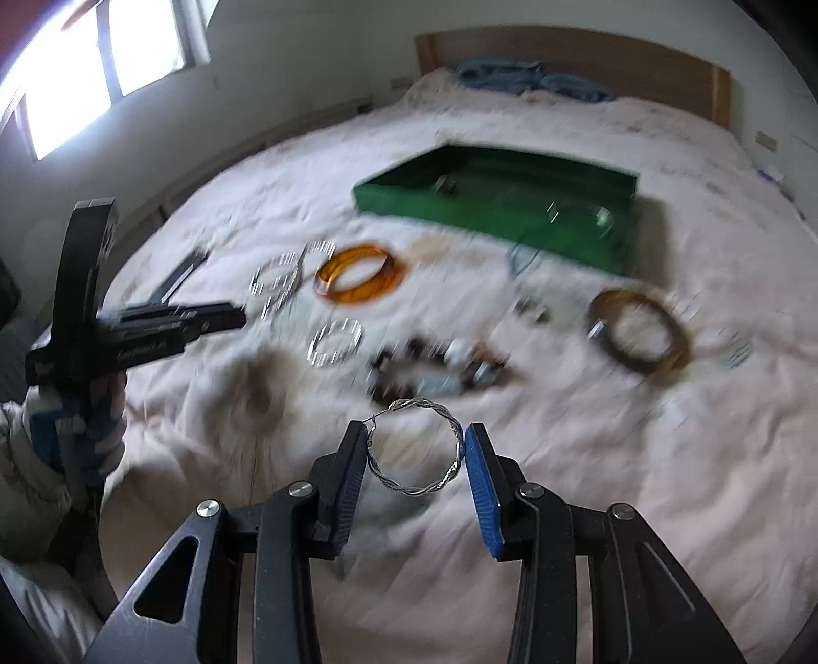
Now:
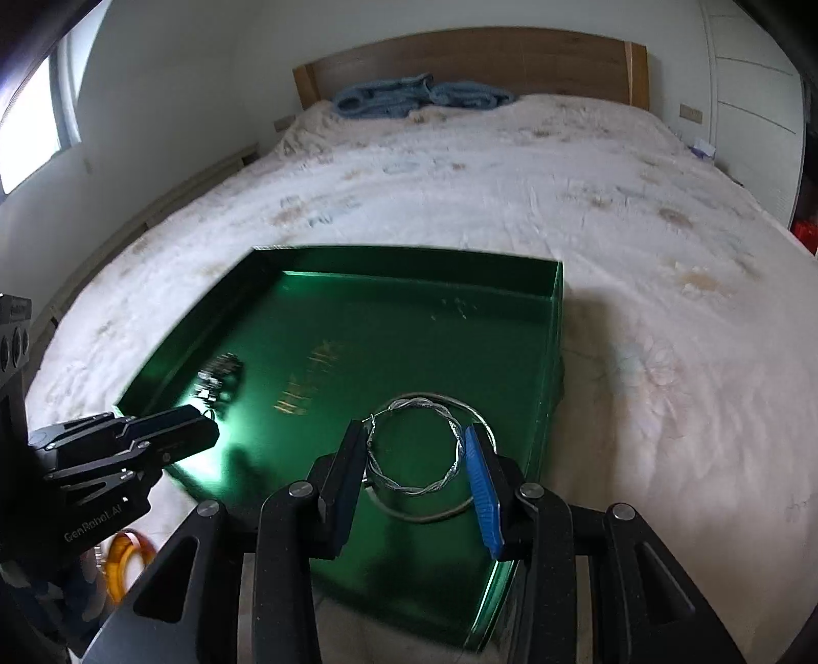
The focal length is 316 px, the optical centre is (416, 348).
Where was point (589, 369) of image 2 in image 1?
[651, 216]
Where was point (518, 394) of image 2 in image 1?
[618, 215]
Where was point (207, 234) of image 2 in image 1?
[367, 143]
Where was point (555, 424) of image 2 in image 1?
[636, 225]
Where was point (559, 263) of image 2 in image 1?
[635, 177]
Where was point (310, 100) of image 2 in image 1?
[428, 66]
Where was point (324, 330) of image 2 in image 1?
[511, 181]
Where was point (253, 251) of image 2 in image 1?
[448, 143]
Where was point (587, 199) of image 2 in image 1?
[658, 168]
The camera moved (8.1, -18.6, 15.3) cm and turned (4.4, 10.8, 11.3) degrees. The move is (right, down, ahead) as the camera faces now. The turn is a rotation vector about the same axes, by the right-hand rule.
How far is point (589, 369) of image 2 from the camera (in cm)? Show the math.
In image 1: (651, 216)
Lens distortion: too large to triangulate
Depth by eye: about 16.7 cm
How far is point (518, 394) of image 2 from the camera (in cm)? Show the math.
In image 1: (618, 215)
Lens distortion: too large to triangulate
Depth by eye: about 16.8 cm
